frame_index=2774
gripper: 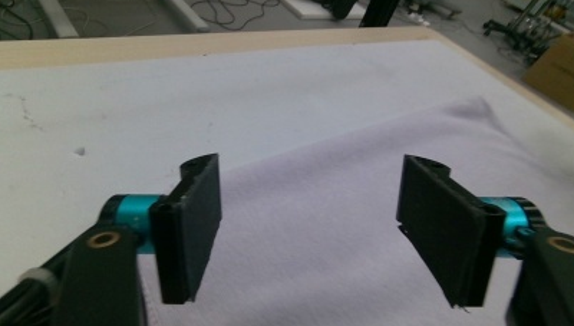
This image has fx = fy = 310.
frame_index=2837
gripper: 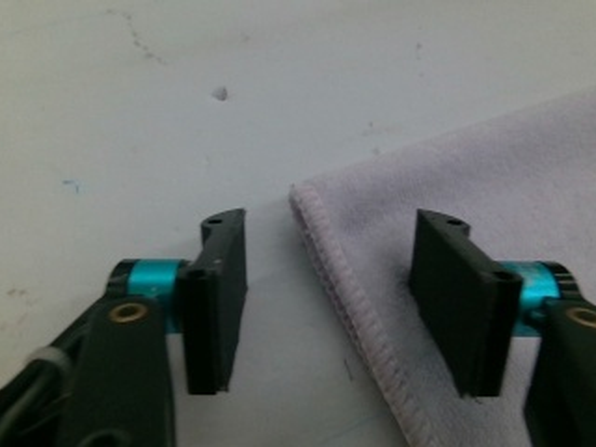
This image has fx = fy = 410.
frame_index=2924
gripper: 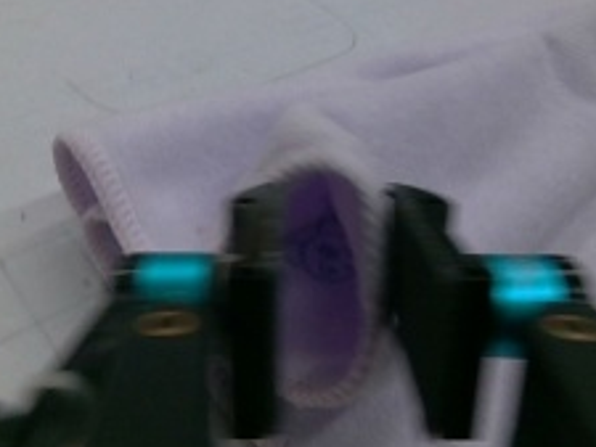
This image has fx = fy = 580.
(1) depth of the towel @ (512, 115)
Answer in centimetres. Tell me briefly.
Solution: Around 21.5 cm.
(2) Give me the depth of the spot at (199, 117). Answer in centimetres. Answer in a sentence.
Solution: I'd estimate 16.5 cm.
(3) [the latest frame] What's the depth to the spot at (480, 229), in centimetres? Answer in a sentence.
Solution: The spot at (480, 229) sits about 19.0 cm away.
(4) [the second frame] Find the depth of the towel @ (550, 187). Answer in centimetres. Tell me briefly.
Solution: Close to 13.4 cm.
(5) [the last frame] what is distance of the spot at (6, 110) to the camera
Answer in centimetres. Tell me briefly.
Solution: Maybe 19.8 cm.
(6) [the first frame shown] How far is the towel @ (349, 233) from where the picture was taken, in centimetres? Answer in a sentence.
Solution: It's roughly 19.6 cm from the lens.
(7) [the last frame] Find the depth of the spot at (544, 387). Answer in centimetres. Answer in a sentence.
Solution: It's 6.6 cm away.
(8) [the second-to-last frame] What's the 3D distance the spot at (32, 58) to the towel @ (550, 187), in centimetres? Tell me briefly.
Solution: About 19.1 cm.
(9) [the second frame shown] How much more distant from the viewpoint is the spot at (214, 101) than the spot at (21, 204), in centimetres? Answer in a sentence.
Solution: The gap is 2.7 cm.
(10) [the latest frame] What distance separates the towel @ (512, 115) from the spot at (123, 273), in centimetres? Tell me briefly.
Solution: About 17.7 cm.
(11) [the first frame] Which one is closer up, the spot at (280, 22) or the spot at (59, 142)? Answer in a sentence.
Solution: That would be the spot at (59, 142).
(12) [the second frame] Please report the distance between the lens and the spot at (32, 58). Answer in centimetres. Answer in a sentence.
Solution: It's 15.1 cm away.
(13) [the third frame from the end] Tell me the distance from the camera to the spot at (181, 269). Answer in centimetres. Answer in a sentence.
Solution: Its depth is about 7.1 cm.
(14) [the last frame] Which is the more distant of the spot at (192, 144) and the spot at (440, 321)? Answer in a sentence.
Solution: That would be the spot at (192, 144).
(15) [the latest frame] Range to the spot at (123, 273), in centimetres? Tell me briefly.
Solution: 8.0 cm.
